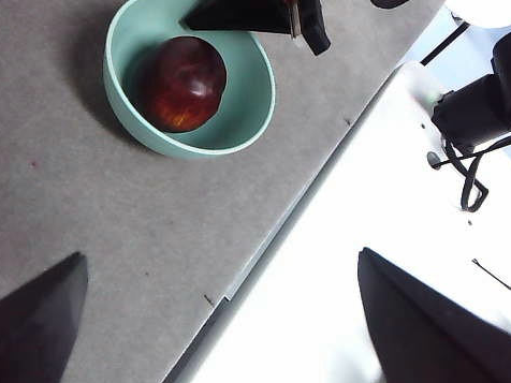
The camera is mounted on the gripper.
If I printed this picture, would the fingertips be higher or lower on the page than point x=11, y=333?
Higher
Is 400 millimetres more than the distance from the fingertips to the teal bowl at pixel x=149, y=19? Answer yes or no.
Yes
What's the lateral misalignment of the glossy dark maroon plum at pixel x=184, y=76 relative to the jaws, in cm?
2.6 centimetres left
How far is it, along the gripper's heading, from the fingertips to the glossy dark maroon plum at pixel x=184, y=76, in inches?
7.8 inches
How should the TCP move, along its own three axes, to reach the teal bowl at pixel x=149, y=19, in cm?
5.3 centimetres left, 3.5 centimetres up, 24.3 centimetres forward
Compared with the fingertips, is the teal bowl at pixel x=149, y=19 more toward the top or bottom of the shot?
Top
